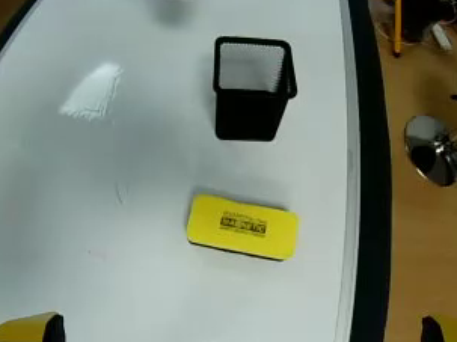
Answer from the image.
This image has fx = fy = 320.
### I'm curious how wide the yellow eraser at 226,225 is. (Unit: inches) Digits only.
2.0

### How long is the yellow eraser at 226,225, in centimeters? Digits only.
10.9

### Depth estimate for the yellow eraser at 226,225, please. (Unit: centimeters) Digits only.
31.4

